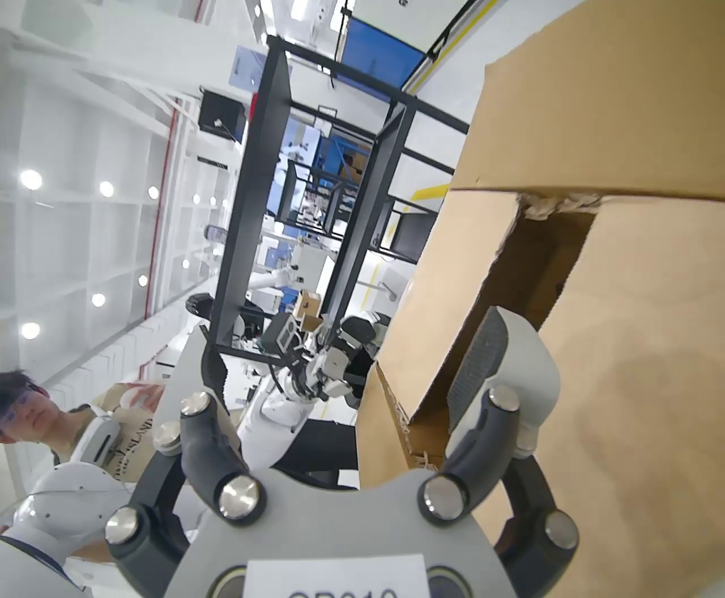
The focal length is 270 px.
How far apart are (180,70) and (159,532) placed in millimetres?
4499

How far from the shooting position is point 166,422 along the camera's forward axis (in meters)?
0.078

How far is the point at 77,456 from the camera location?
67.3 centimetres

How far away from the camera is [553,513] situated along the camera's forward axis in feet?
0.217

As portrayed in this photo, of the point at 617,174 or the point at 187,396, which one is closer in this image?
the point at 187,396

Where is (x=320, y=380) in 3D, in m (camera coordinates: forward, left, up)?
(0.421, 0.052, -0.131)

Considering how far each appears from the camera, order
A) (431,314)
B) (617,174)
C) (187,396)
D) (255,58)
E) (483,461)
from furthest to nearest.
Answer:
(255,58), (431,314), (617,174), (187,396), (483,461)

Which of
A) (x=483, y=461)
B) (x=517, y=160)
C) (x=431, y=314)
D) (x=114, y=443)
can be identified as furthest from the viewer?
(x=114, y=443)

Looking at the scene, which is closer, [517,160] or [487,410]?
[487,410]

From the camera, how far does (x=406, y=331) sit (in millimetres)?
321

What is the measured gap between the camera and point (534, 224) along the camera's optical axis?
0.284 metres

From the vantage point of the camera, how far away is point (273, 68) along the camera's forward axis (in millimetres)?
575

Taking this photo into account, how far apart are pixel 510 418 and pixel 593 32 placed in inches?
9.00

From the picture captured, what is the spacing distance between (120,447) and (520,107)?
1116 mm

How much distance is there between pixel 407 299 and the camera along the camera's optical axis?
33.7 centimetres

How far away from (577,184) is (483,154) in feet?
0.376

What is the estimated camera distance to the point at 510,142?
8.20 inches

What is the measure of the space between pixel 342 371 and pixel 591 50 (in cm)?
42.1

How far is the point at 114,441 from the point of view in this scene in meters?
0.752

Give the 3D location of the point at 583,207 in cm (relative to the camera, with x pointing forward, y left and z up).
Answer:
(15.6, -13.8, 5.3)

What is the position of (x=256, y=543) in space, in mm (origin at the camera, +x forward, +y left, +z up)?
(55, 20, -51)

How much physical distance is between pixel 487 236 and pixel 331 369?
0.956 ft

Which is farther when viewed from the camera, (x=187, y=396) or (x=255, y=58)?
(x=255, y=58)
